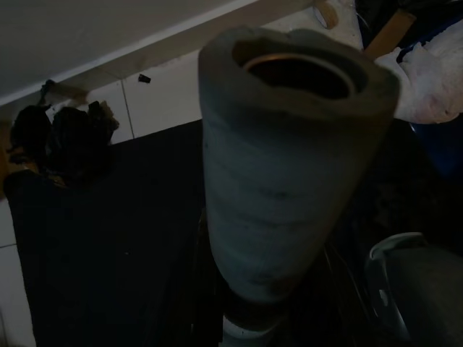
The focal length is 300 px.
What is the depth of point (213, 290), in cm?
6.2
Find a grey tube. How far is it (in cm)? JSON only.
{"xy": [294, 128], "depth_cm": 4.5}
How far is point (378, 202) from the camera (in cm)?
60.1
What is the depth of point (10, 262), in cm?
88.9
